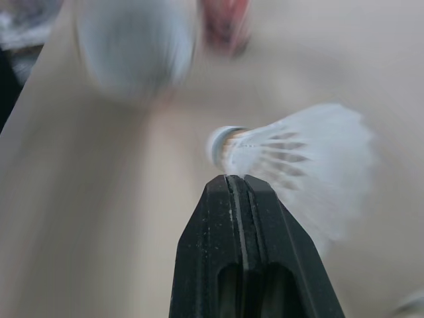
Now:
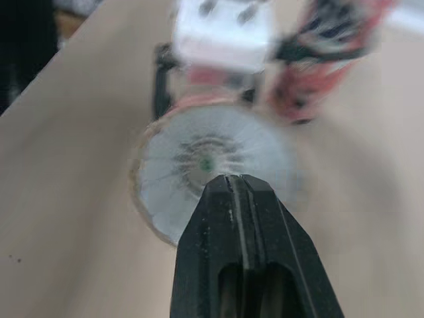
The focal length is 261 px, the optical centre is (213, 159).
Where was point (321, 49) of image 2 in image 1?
out of view
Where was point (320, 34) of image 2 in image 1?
out of view
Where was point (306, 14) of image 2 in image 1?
out of view
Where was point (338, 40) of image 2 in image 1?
out of view
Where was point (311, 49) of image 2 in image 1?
out of view
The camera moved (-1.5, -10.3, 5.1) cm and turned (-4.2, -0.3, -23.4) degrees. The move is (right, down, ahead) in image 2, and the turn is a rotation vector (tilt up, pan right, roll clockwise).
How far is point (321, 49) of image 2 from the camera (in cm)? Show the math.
In image 1: out of view, so can't triangulate
Depth: about 22.2 cm
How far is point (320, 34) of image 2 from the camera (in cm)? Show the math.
In image 1: out of view, so can't triangulate
Depth: about 21.7 cm
